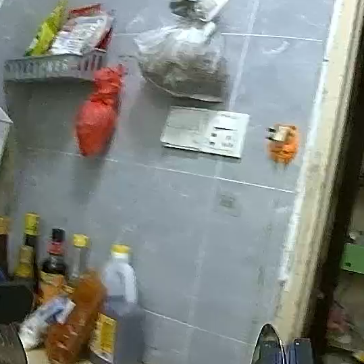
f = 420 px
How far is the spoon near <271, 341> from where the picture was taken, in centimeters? About 10.9 centimeters
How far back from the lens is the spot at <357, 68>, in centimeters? About 78.6 centimeters
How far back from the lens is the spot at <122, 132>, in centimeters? About 91.4 centimeters
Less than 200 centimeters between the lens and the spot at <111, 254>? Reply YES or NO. YES
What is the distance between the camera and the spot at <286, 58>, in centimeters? About 76.2 centimeters
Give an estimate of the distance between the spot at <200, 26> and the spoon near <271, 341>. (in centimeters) About 74.9 centimeters
